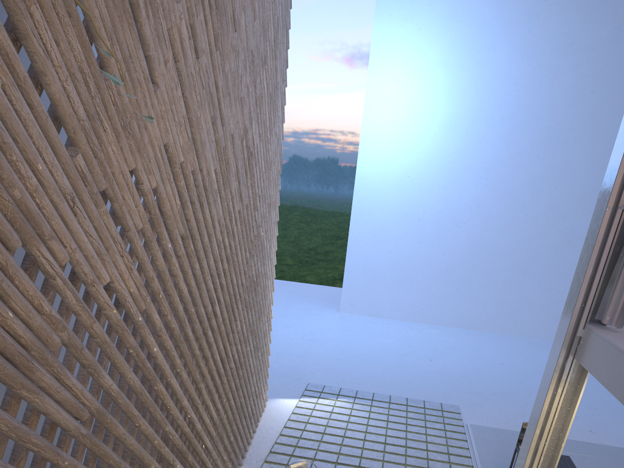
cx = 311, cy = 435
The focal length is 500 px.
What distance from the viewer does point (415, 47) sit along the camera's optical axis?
6.97 m

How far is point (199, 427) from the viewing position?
224 cm

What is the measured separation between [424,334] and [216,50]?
6292 mm

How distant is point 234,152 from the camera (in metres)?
2.34

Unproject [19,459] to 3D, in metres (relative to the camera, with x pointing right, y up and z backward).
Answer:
(-0.60, -0.05, -1.03)

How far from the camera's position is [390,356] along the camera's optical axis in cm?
654

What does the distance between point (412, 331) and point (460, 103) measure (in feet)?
10.6

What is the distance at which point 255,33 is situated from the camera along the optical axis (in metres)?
2.44

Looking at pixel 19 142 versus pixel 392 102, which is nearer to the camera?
pixel 19 142

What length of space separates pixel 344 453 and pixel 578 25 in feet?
22.7

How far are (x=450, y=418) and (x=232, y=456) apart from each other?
2473 millimetres

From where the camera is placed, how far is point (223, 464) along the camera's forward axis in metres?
3.23

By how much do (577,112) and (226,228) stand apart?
707 cm

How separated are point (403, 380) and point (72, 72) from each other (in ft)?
16.3

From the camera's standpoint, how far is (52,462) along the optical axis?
1062mm

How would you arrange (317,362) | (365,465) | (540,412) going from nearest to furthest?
(540,412)
(365,465)
(317,362)

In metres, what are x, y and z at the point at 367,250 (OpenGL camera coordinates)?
(0.90, 3.02, -8.18)

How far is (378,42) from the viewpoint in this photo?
23.0 feet

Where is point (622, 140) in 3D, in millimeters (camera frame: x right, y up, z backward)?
(1262, 1199, -2038)

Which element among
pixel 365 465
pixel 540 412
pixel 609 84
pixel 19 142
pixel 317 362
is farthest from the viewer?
pixel 609 84

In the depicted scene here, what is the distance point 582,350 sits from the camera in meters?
2.28

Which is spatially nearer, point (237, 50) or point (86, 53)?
point (86, 53)
